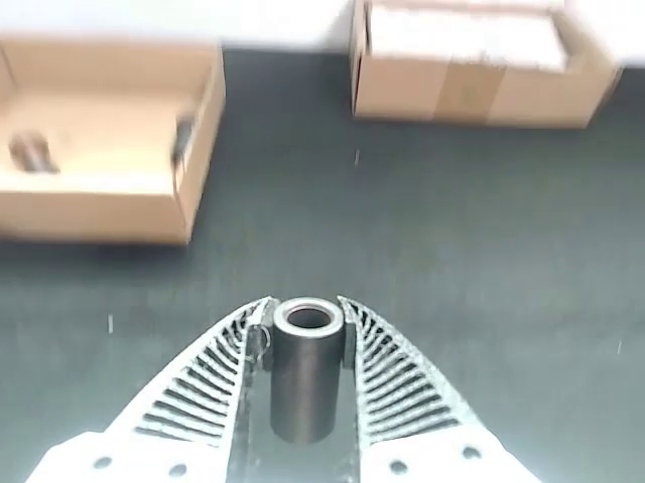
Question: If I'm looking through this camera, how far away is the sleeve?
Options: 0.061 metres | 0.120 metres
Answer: 0.120 metres

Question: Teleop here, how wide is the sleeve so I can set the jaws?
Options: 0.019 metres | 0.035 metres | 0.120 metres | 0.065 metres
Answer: 0.019 metres

